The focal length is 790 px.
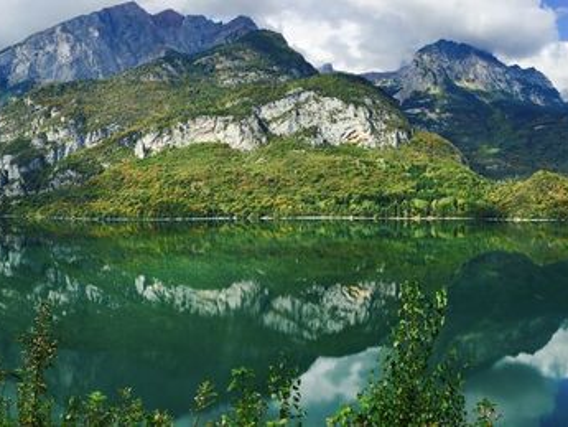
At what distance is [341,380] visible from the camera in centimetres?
4315

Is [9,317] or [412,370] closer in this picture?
[412,370]

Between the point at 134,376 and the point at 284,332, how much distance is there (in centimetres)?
1738

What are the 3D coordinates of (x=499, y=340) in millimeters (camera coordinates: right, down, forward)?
(14598, 8640, 52012)

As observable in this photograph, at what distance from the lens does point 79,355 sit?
51992 millimetres

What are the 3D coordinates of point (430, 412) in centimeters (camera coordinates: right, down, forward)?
(275, 374, 1457)

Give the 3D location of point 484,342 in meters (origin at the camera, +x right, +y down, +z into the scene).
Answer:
(13.67, 8.79, 52.44)

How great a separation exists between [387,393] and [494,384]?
28.2 metres

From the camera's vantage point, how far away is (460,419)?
15.6 metres

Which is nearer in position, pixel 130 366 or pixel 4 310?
pixel 130 366

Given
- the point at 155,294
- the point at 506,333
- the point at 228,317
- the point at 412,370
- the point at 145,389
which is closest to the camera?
the point at 412,370

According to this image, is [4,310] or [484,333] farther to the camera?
[4,310]

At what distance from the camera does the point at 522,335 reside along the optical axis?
54.8 m

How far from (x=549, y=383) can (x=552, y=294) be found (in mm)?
38491

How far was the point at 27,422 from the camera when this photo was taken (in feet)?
62.5

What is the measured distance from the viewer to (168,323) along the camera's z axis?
64.2m

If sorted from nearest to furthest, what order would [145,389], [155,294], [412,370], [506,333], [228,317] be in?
1. [412,370]
2. [145,389]
3. [506,333]
4. [228,317]
5. [155,294]

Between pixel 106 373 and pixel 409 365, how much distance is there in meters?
34.6

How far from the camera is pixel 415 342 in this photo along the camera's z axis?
14376mm

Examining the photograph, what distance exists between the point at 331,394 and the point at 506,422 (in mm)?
10167

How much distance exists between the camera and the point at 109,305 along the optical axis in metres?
75.0

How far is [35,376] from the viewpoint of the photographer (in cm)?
1977

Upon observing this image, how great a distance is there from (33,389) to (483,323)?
45.3m
